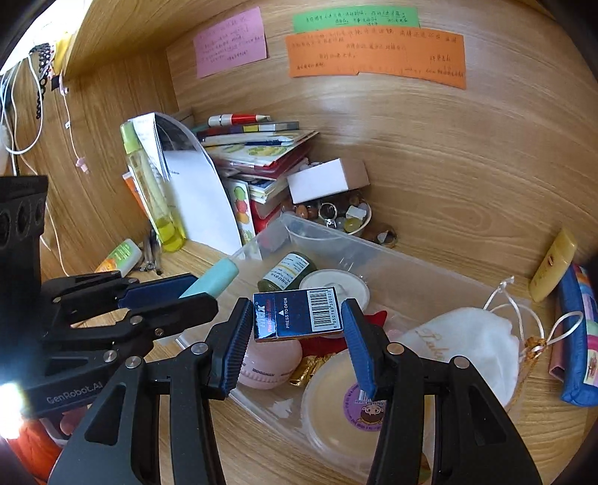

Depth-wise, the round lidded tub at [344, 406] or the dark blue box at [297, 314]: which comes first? The round lidded tub.
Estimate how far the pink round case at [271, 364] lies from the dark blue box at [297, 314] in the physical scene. ~0.054 m.
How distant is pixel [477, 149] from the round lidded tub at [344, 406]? ~0.268 m.
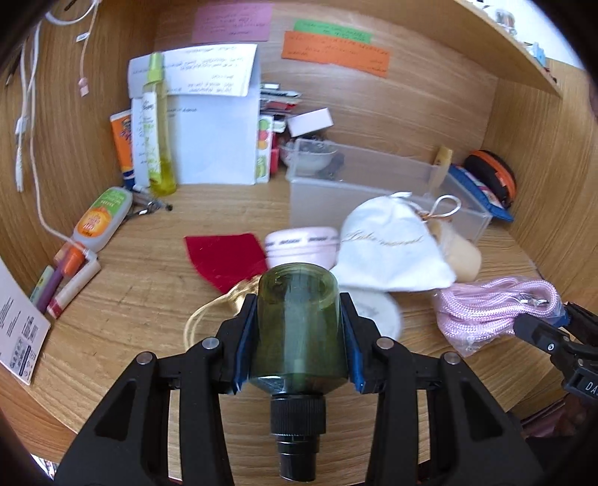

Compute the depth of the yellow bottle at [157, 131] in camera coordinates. ~0.244 m.
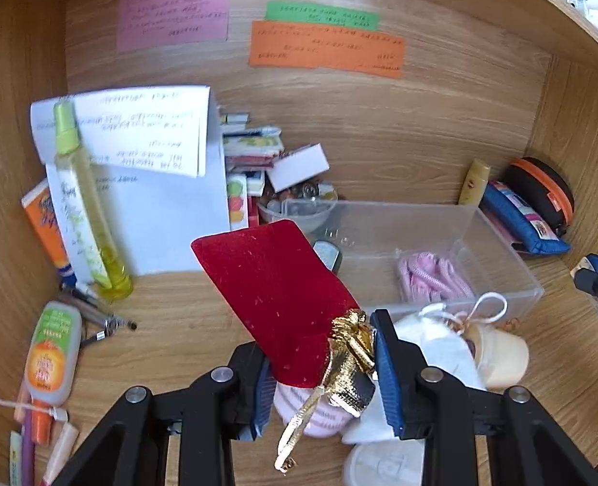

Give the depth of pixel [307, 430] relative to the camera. ~0.169 m.
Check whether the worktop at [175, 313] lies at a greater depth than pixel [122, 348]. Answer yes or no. Yes.
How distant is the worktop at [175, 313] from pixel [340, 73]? ~0.356 m.
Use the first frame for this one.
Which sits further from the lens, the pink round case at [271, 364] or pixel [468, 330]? The pink round case at [271, 364].
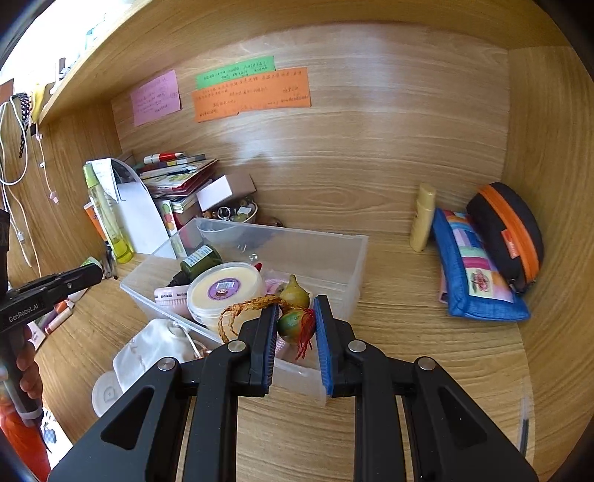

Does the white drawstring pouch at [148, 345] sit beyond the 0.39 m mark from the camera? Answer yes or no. No.
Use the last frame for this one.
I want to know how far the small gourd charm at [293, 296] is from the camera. ~0.117 m.
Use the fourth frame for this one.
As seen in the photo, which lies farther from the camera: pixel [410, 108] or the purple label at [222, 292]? Pixel [410, 108].
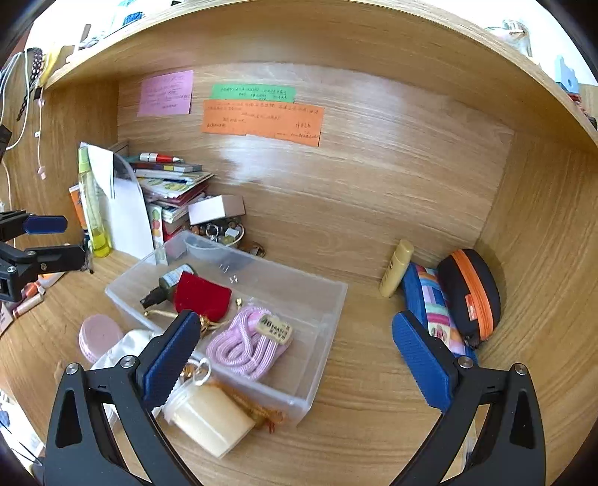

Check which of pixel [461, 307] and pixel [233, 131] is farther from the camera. Pixel [233, 131].
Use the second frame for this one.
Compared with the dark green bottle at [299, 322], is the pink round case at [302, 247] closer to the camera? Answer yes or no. No.
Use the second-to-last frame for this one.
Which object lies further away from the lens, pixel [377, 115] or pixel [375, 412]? Pixel [377, 115].
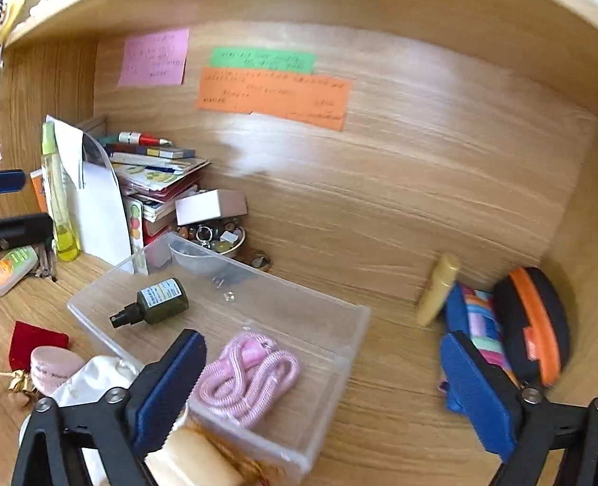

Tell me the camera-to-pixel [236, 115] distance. ~0.360 m.
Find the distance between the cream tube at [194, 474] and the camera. ~0.136 m.
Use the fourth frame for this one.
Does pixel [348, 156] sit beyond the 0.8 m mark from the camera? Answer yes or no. No.
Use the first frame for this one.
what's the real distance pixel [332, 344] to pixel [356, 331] ~0.095 m.
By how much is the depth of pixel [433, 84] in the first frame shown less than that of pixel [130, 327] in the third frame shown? 0.102 m.
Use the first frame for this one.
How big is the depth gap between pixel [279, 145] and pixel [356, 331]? ~0.142 m.
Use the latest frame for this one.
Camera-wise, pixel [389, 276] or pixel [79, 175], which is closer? Pixel [79, 175].
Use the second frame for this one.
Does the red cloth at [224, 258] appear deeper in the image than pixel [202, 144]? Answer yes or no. No.
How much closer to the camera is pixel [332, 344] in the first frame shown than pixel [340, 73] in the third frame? 0.173 m.
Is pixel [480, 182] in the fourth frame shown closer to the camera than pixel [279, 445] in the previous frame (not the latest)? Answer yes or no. No.
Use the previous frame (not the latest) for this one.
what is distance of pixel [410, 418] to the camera ~0.196 m.
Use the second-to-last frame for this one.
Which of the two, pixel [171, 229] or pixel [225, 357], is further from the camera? Pixel [171, 229].
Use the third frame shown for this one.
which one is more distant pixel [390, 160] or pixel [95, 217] Pixel [390, 160].
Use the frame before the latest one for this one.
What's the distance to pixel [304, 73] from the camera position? ~0.269 m.
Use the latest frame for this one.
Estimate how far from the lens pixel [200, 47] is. ~0.321 m.
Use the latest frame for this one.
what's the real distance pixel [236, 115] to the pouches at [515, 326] ~0.423 m.
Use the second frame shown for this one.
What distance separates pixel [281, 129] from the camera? ~0.322 m.
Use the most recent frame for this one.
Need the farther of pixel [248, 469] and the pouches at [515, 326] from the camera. The pouches at [515, 326].
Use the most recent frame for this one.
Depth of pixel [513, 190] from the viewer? ~0.289 m.
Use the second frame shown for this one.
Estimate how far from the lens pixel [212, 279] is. ~0.165 m.
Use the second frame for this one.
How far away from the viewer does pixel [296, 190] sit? ~0.219 m.
